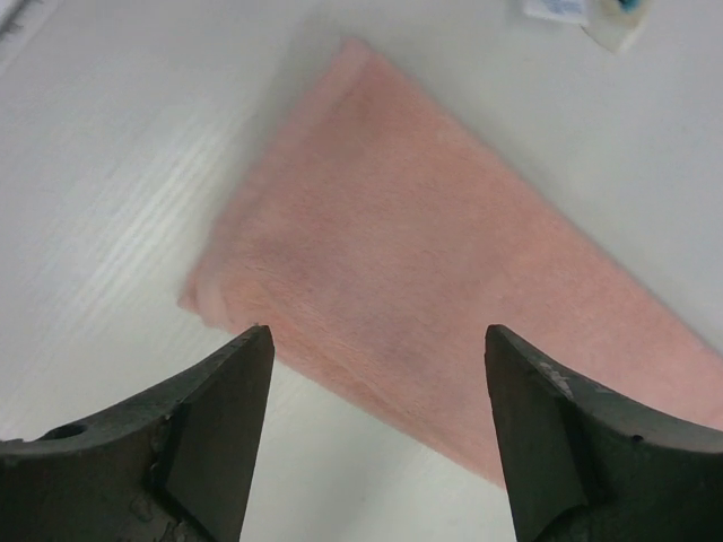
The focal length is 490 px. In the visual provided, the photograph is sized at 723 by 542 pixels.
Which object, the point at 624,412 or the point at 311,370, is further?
the point at 311,370

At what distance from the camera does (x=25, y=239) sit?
24.5 cm

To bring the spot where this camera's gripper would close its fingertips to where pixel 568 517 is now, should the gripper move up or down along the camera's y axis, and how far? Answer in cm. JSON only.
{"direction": "down", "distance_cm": 2.2}

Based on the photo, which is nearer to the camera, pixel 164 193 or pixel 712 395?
pixel 164 193

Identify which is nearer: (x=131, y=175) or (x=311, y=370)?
(x=131, y=175)

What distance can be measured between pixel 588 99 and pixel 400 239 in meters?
0.14

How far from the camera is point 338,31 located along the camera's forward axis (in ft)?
0.81

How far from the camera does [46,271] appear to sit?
0.820 ft

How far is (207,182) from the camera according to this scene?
0.831ft

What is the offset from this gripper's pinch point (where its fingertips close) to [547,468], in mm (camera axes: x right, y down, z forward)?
(30, 18, -59)

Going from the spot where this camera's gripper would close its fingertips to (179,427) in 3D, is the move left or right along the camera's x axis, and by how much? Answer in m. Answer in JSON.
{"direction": "left", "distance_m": 0.035}

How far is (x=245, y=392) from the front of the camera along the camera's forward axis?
0.384ft

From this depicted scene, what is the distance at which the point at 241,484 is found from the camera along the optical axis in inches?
4.48

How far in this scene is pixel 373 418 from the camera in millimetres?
306

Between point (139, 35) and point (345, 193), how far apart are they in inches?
4.81

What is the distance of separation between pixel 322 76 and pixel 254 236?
0.296 ft

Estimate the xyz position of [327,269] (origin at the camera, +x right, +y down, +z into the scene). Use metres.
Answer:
(-0.019, -0.001, 0.276)

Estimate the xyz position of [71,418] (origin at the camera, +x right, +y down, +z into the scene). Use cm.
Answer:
(-15.7, 8.0, 27.0)

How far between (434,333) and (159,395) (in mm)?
222

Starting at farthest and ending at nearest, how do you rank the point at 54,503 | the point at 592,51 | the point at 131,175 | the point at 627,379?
the point at 627,379
the point at 592,51
the point at 131,175
the point at 54,503

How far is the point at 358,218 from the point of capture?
0.27 meters

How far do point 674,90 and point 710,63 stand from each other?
29mm

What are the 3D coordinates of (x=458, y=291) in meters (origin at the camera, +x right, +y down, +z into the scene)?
(0.059, 0.013, 0.295)

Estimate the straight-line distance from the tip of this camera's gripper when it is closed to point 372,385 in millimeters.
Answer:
159

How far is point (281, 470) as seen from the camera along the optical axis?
0.30m

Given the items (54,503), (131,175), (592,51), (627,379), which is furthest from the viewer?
(627,379)

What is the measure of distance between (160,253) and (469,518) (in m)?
0.27
